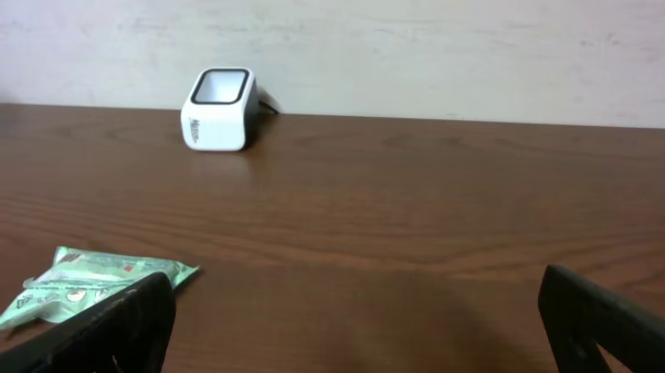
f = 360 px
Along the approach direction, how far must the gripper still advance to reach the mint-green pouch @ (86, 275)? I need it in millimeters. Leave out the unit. 143
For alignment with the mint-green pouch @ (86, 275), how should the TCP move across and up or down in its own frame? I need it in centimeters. left 20.4; down 11.5
